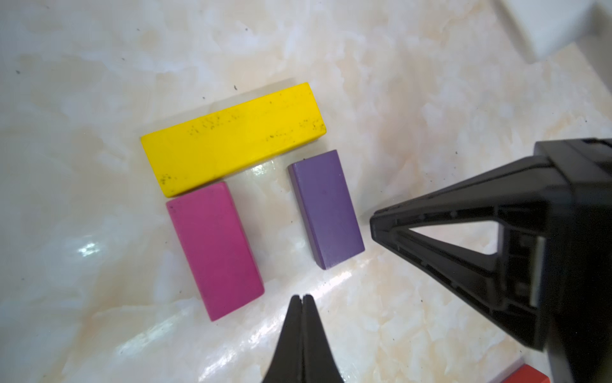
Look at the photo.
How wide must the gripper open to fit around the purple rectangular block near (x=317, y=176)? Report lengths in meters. 0.030 m
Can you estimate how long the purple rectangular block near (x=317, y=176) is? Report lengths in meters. 0.058 m
